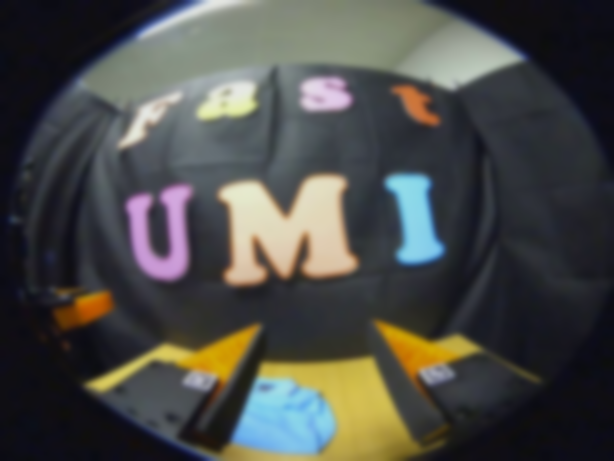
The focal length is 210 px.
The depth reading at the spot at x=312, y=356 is 0.501 m.
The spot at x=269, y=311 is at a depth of 0.502 m.
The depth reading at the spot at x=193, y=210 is 0.515 m.
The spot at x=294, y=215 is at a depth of 0.528 m.
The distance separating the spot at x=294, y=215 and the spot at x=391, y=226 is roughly 0.274 m.
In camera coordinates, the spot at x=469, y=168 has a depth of 0.586 m.
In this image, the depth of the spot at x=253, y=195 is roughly 0.533 m.
